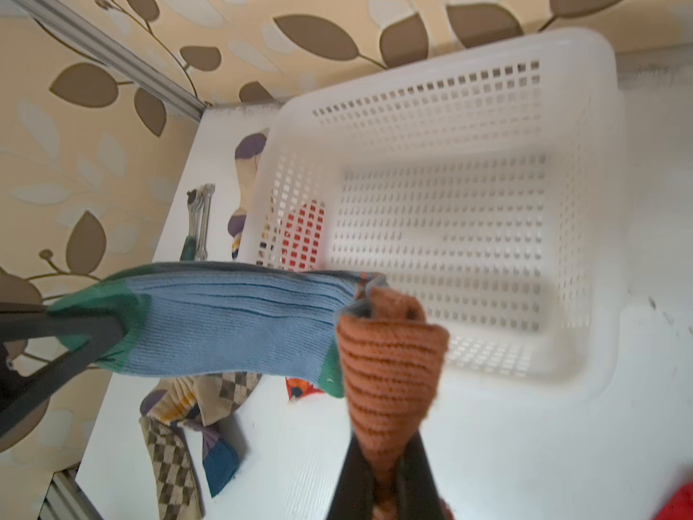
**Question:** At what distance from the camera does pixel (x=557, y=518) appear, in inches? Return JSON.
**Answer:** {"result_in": 10}

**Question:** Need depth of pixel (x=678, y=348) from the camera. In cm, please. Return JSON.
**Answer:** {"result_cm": 24}

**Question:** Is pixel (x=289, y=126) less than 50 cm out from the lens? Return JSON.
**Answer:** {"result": true}

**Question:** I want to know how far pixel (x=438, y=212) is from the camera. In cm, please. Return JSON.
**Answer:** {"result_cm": 36}

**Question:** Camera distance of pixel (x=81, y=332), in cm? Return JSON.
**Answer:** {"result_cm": 21}

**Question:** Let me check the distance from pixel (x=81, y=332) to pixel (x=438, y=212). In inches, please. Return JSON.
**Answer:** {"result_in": 13}

